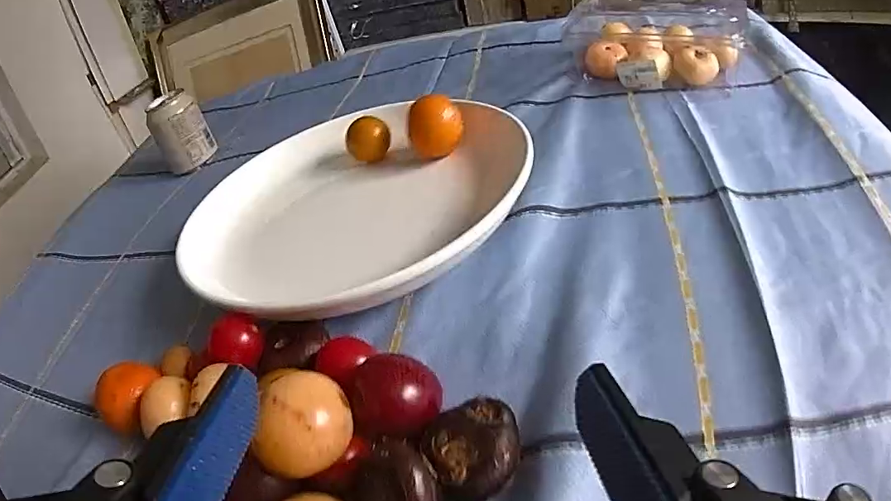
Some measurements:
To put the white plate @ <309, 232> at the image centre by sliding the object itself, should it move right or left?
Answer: right
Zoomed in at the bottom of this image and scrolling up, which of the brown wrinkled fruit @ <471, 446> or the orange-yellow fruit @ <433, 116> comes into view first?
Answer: the brown wrinkled fruit
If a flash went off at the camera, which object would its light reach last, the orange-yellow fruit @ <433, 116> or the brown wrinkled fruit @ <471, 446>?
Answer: the orange-yellow fruit
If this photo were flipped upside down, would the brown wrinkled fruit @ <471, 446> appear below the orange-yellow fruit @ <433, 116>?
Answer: no
